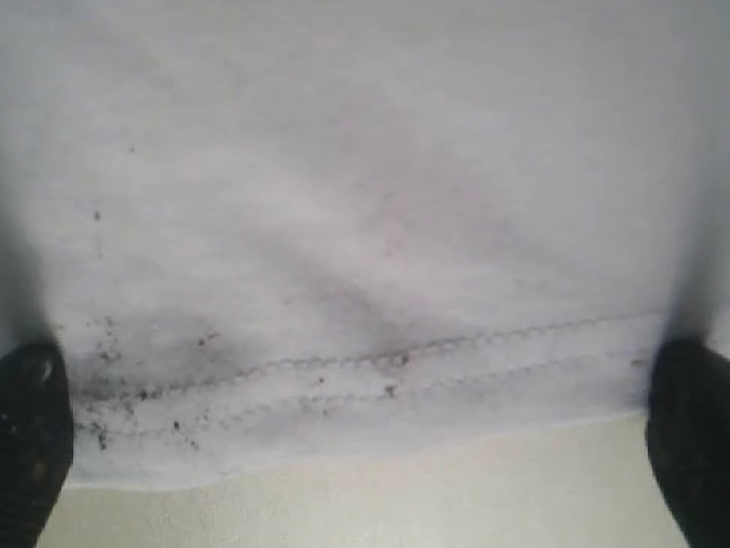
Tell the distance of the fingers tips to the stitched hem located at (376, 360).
approx. 6 mm

